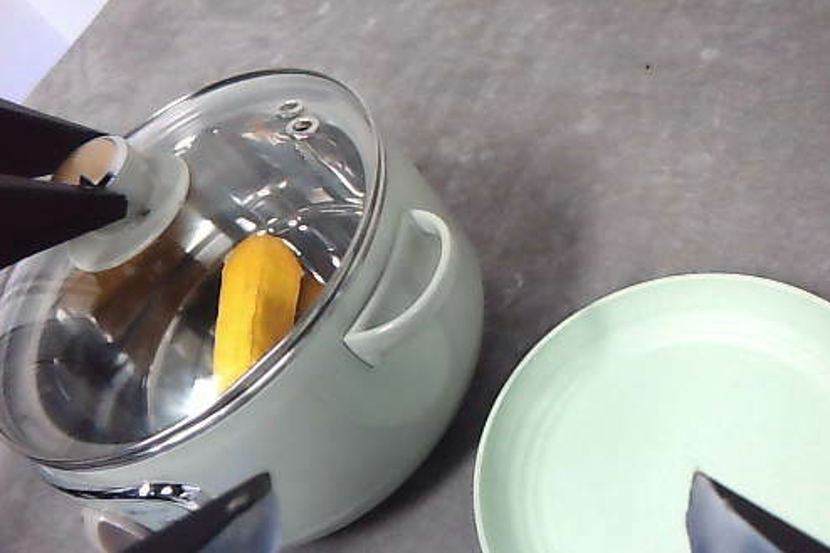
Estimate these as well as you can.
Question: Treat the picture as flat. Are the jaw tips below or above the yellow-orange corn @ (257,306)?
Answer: Below

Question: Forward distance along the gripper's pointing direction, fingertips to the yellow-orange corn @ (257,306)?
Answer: 28.4 cm

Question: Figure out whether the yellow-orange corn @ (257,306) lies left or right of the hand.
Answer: Left

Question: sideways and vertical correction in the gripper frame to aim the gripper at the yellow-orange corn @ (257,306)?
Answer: 12.4 cm to the left, 5.9 cm down

